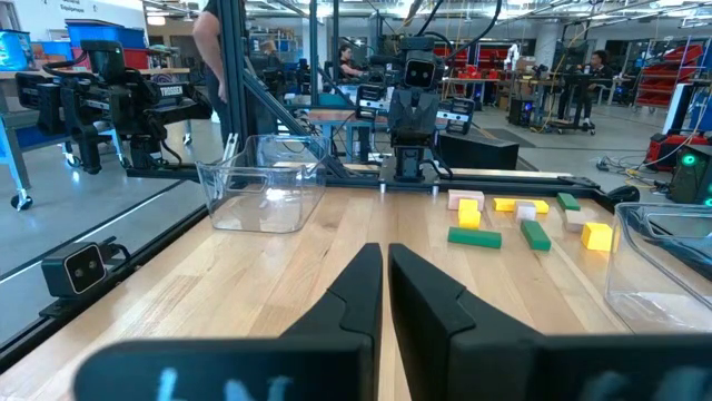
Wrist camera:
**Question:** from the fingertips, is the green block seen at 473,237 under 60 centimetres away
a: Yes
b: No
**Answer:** a

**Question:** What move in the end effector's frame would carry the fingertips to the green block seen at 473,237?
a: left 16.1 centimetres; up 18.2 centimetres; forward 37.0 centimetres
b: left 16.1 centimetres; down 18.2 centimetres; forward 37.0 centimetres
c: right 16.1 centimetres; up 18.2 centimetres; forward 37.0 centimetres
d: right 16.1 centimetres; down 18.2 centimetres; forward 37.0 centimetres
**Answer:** d

